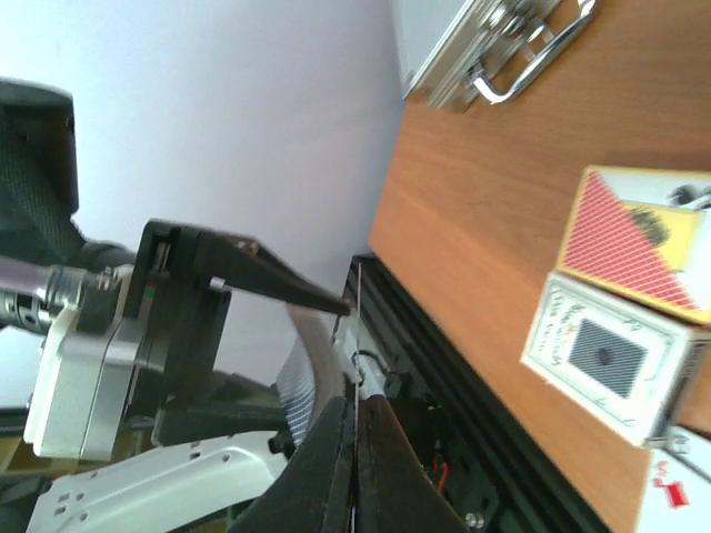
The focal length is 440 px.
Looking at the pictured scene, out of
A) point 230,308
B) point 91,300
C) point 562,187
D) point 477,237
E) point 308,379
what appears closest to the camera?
point 91,300

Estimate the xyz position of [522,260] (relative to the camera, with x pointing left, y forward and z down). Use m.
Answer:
(-0.124, 0.324, -0.004)

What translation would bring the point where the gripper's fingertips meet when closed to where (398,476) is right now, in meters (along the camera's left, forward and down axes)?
(-0.005, -0.034, -0.004)

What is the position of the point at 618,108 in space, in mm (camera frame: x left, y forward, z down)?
(-159, 261, -95)

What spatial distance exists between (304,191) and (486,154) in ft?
0.920

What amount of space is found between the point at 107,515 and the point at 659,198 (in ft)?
1.324

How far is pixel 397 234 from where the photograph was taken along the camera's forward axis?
0.517 meters

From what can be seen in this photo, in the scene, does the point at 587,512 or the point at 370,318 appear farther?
the point at 370,318

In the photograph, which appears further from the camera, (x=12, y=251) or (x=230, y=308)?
(x=230, y=308)

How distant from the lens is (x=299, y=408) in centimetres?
19.2

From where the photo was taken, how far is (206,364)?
237 millimetres

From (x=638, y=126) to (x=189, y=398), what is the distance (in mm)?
289

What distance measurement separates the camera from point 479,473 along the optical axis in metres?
0.335

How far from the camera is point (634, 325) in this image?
0.717ft

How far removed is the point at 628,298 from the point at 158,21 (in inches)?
20.02

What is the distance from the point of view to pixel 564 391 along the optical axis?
0.254 metres

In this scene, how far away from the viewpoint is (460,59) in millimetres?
351

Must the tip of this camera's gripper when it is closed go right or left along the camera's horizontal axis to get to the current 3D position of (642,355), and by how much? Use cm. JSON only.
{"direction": "right", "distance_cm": 14.1}

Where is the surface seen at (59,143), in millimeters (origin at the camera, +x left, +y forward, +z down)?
(142, 206, -59)

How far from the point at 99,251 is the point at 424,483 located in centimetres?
21.6

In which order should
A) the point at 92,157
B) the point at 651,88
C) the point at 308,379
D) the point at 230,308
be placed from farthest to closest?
the point at 230,308
the point at 92,157
the point at 651,88
the point at 308,379

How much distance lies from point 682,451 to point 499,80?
0.294m

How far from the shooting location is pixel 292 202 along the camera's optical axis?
1.937 ft

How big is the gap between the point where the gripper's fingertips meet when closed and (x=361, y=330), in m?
0.498

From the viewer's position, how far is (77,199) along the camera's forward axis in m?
0.225

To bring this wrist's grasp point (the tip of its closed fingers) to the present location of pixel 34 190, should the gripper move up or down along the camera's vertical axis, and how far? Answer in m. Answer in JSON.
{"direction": "up", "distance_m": 0.069}

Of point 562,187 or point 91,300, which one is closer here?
point 91,300
